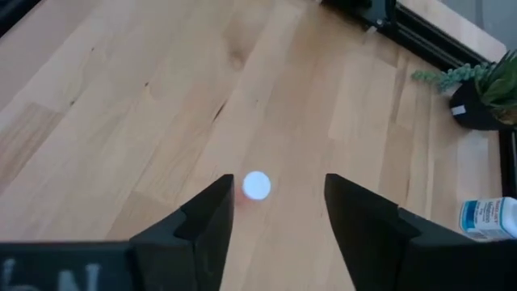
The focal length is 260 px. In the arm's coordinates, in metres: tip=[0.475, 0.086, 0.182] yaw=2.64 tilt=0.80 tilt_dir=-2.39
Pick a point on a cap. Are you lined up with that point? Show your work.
Cap: at (257, 185)
Where the gripper would land, going straight down: (214, 227)
Gap right in the picture: about 0.027 m
Gap up in the picture: about 0.033 m
Picture right, in the arm's axes = (cos(yaw), sin(yaw)) = (cos(2.64), sin(2.64)) = (-0.877, 0.481)
Picture up, in the arm's axes = (-sin(yaw), cos(yaw)) = (-0.481, -0.877)
Move = gap right * picture right + gap up * picture up = 0.027 * (-0.877, 0.481) + 0.033 * (-0.481, -0.877) = (-0.040, -0.016) m
Goal = tip + move = (0.475, 0.086) + (-0.040, -0.016) = (0.435, 0.070) m
Length of the move = sqrt((-0.040)^2 + (-0.016)^2) = 0.043 m
Lined up (within 0.02 m)? 0.043 >= 0.02, so no
